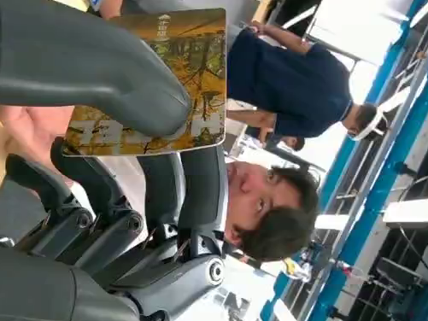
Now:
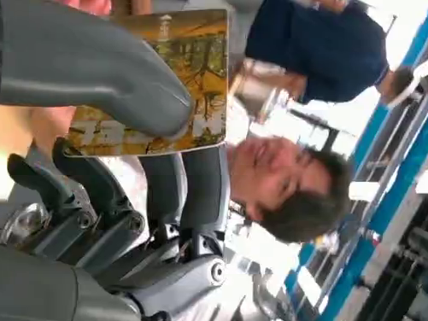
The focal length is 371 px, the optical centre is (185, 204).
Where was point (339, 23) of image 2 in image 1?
[305, 64]
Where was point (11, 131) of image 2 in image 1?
out of view
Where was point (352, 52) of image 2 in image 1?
[317, 92]
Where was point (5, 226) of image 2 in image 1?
out of view
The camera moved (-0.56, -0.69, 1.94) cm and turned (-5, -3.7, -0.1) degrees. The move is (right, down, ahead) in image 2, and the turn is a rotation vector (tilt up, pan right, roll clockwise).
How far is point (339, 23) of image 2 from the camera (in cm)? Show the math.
In image 1: (305, 64)
Lens distortion: small
With the camera's turn undone = (305, 64) rotated by (5, 3.7, 0.1) degrees = (338, 22)
Parallax in x = 338 - 339 = -1 px, too small to triangulate
Depth by eye ≈ 171.8 cm
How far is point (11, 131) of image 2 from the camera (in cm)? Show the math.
In image 1: out of view, so can't triangulate
Depth by eye ≈ 57.9 cm
